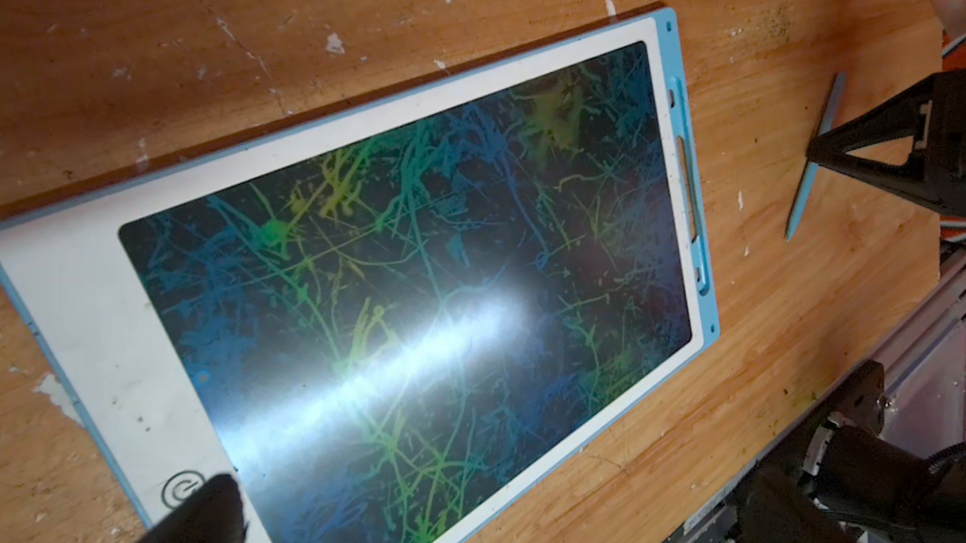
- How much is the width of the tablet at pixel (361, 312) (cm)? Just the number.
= 18.7
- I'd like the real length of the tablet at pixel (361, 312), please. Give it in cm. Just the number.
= 29.4
